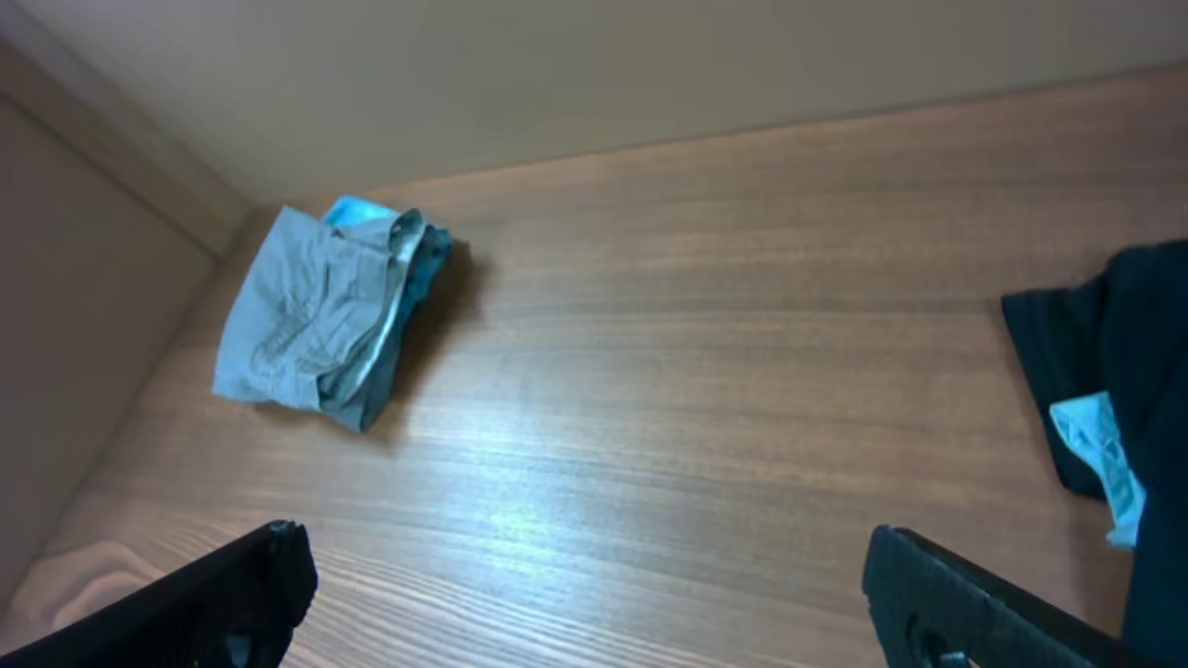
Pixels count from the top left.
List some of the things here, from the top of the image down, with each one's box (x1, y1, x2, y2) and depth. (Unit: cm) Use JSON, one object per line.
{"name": "gray folded cloth", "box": [213, 208, 427, 412], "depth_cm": 67.7}
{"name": "black cloth", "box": [1002, 241, 1188, 666], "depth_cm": 38.7}

